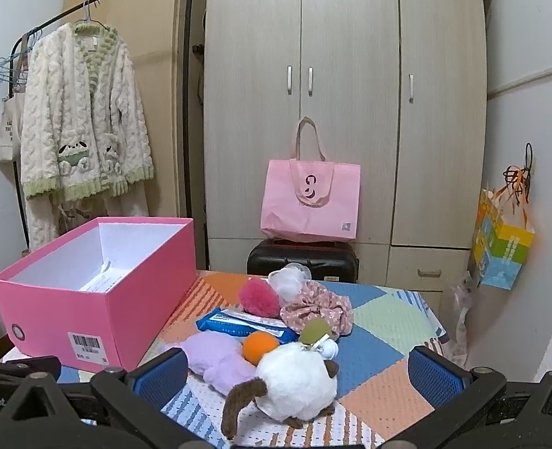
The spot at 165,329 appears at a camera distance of 17.3 in.
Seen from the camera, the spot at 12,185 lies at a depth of 50.9 in.
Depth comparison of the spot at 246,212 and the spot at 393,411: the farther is the spot at 246,212.
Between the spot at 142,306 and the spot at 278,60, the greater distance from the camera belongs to the spot at 278,60.
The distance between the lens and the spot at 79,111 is 38.9 in.
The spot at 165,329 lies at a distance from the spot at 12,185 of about 57.5 in.
